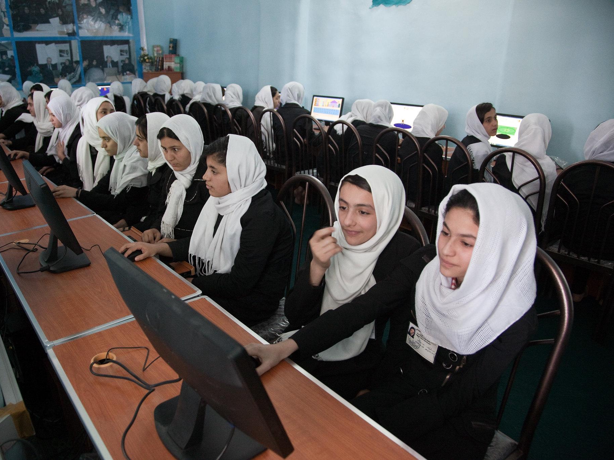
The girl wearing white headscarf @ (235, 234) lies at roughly two hundred eleven centimetres from the camera.
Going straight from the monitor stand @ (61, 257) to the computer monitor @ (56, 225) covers twenty-three centimetres.
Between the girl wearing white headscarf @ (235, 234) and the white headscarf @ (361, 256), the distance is fifty-eight centimetres.
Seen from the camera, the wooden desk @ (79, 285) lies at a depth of one hundred eighty-four centimetres.
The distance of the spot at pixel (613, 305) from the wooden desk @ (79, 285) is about two hundred twenty-eight centimetres.
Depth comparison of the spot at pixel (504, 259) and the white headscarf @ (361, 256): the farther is the white headscarf @ (361, 256).
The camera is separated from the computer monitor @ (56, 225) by one hundred seventy-nine centimetres.
